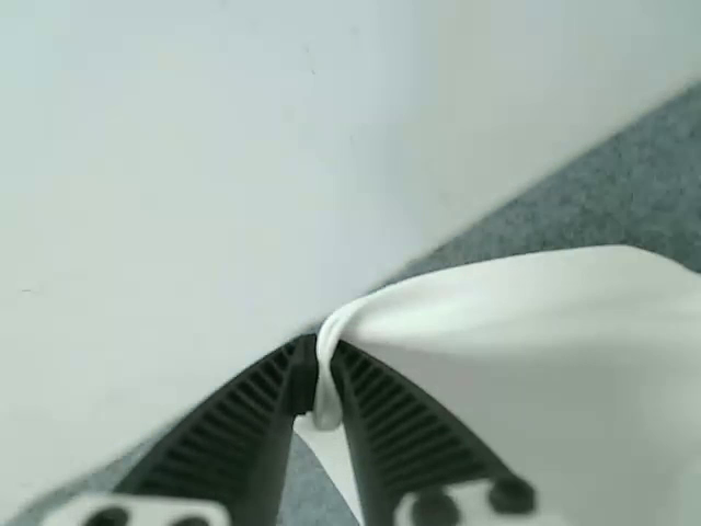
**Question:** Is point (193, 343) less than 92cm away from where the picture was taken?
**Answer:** yes

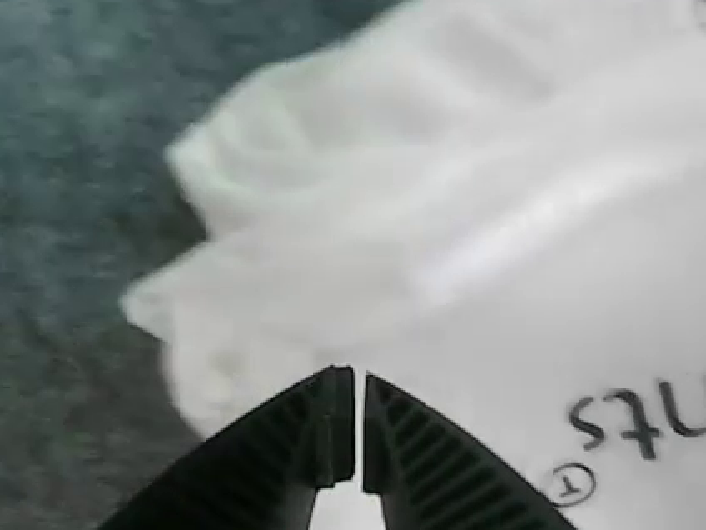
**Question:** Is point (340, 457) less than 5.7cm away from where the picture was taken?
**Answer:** no

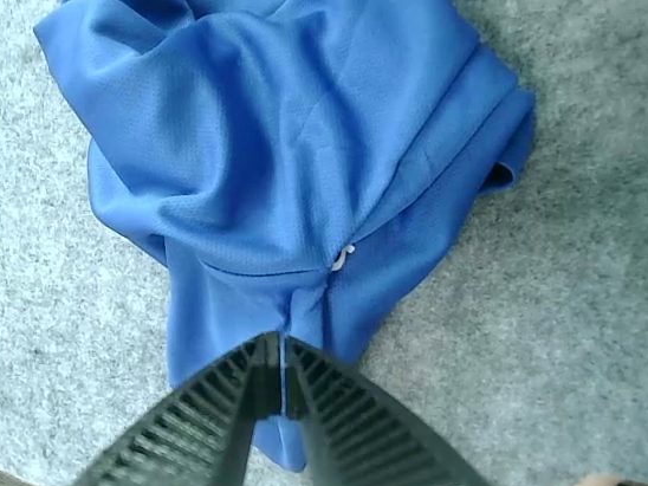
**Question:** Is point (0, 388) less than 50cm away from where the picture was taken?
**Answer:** yes

